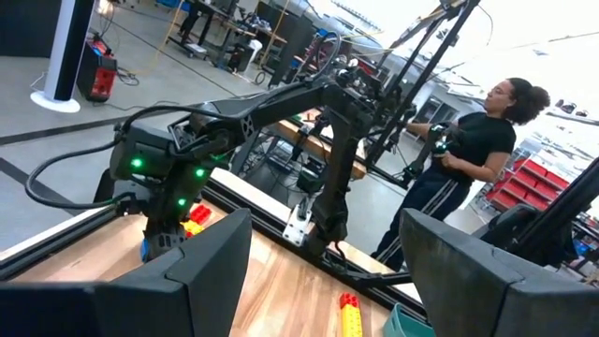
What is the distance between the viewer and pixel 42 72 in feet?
8.512

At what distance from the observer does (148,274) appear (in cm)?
6.1

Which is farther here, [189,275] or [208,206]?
[208,206]

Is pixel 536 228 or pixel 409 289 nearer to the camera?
pixel 536 228

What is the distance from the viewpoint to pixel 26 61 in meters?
2.624

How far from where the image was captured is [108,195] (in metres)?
0.602

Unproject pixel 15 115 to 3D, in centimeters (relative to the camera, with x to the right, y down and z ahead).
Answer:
(-188.4, -36.7, 197.7)

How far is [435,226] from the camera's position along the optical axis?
0.089m

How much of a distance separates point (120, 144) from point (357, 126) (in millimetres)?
396

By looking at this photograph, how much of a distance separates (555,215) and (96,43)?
10.912 feet

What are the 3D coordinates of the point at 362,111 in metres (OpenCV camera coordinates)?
(0.114, -0.111, 0.566)

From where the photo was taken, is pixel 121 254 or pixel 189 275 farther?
pixel 121 254

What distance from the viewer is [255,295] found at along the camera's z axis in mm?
560

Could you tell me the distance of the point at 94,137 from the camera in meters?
2.203

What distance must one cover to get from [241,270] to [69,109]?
2921 millimetres

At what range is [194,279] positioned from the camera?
0.061 m

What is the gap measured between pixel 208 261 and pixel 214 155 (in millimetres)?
385
